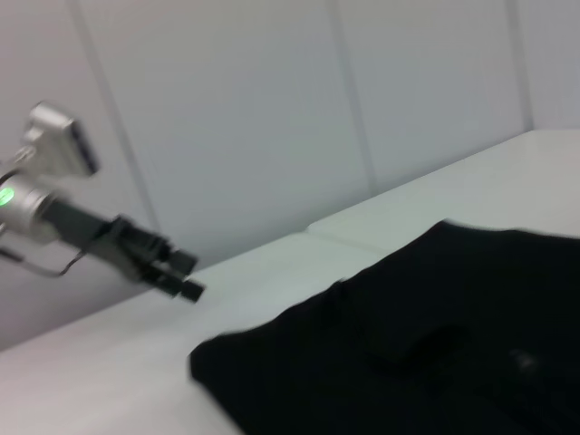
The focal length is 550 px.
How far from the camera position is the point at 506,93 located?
110.7 cm

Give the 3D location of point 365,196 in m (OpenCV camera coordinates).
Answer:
(0.128, -0.041, 1.004)

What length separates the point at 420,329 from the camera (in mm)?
499

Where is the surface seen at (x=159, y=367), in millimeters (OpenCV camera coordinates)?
(-139, 152, 565)

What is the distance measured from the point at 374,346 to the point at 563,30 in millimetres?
808

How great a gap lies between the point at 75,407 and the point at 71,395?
2.8cm

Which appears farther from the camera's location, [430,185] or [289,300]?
[430,185]

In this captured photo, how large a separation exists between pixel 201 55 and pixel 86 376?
1.605ft

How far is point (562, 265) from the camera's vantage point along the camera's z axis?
21.85 inches

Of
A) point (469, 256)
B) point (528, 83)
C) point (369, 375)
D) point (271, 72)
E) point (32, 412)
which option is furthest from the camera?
point (528, 83)

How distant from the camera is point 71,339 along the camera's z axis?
27.35 inches

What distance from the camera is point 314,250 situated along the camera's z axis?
78.6cm

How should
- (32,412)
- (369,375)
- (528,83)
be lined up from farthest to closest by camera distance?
(528,83) → (32,412) → (369,375)

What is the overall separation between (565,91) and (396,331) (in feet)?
2.531

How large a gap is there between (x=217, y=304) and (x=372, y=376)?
0.286 metres

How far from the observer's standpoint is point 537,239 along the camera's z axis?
2.063 feet

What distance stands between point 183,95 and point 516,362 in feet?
1.999

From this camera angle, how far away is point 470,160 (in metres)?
1.058

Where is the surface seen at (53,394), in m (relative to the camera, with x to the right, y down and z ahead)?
(-0.248, 0.180, 0.567)

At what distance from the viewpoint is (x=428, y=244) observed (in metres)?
0.694

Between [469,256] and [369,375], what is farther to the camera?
[469,256]

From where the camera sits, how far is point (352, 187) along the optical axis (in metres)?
0.988

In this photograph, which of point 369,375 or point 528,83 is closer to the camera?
point 369,375
